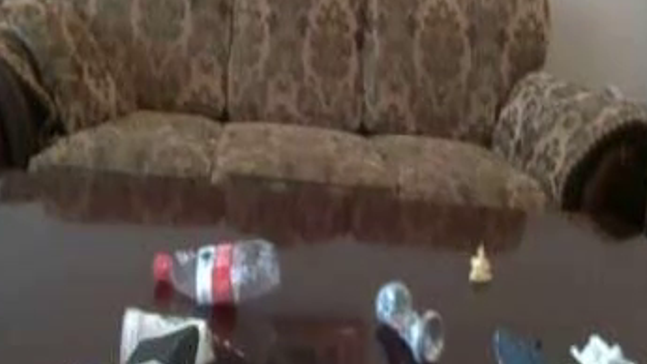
Locate a bottle with one point. It may not be in the frame, in which case answer "None".
[214, 271]
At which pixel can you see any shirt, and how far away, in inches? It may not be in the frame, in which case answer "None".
None
